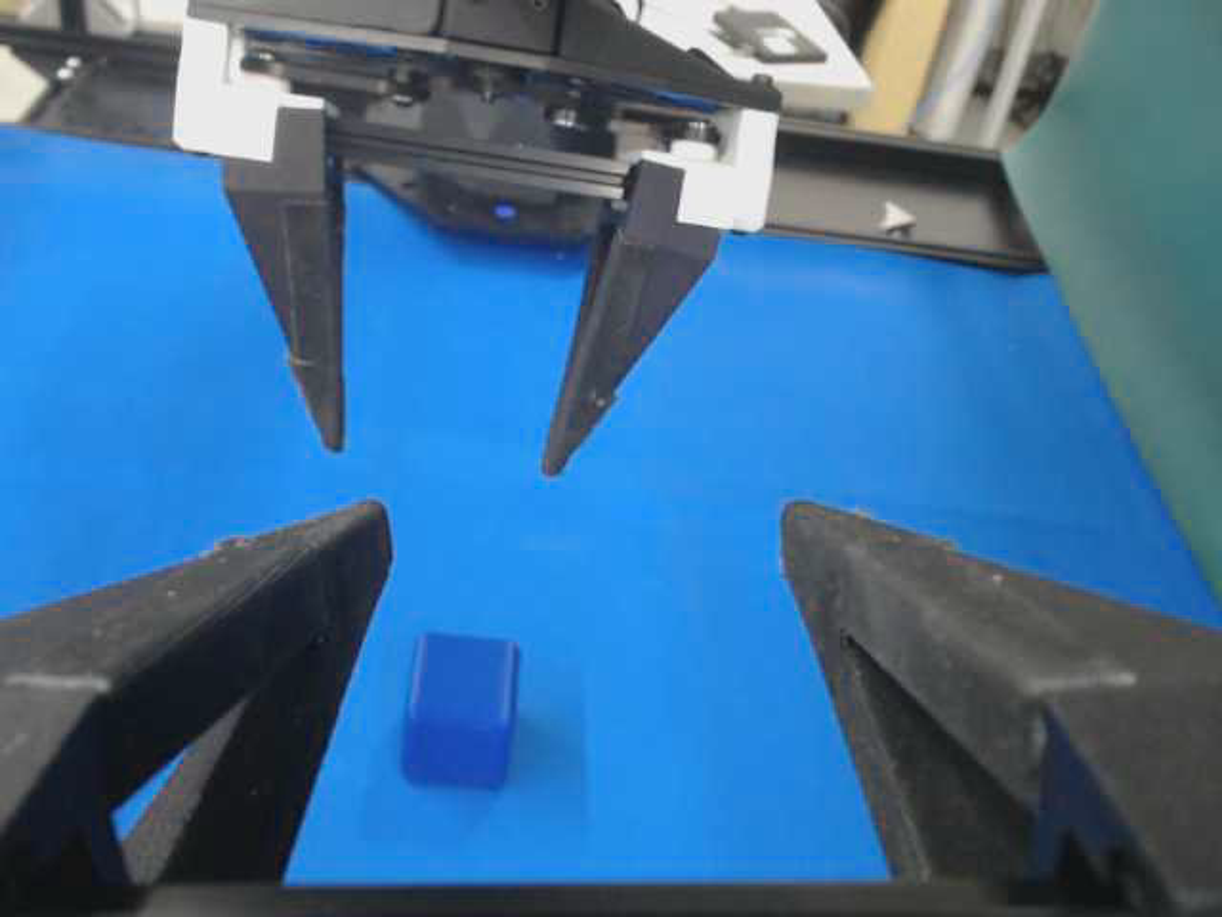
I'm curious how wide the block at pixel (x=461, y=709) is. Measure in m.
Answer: 0.037 m.
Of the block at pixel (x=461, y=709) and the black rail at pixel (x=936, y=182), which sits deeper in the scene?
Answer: The black rail.
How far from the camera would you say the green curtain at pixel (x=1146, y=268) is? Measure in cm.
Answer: 74.4 cm.
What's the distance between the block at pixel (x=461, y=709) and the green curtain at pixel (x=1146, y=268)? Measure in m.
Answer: 0.533 m.
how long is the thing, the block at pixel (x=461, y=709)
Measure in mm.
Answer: 54 mm.
